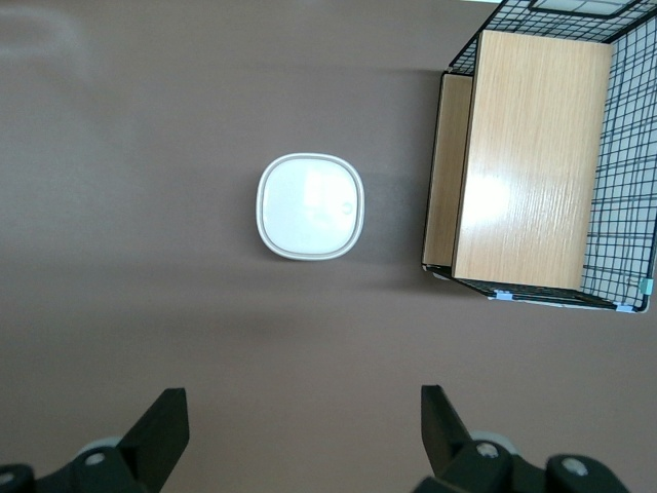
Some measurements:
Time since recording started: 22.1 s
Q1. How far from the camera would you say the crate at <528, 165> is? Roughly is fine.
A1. Roughly 46 cm.

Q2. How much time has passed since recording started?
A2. 22.1 seconds have passed since recording started.

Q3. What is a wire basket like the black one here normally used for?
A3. It is normally used for holding and storing things.

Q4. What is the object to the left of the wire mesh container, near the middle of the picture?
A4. A white rounded-square lid or dish

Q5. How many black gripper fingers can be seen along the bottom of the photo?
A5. Two

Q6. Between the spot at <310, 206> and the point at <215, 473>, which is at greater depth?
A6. The point at <215, 473>.

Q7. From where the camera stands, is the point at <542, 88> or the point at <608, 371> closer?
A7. The point at <542, 88>.

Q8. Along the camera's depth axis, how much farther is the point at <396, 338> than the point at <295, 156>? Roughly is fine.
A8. Roughly 15 cm.

